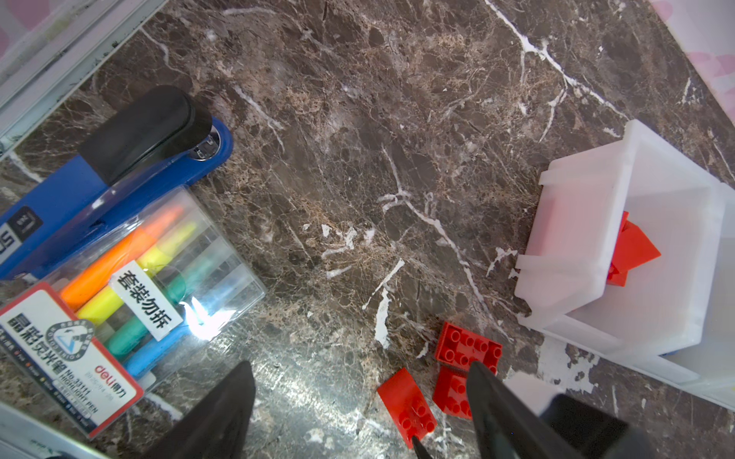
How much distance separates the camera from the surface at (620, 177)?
I'd estimate 20.3 centimetres.
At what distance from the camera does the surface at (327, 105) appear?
Roughly 22.5 centimetres.
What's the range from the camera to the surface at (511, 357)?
Maybe 26.7 centimetres.
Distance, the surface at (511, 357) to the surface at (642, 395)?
I'd say 20.7 centimetres.
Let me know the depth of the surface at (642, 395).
The camera is 31.5 centimetres from the surface at (642, 395).
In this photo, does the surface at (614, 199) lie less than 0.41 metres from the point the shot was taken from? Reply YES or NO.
YES
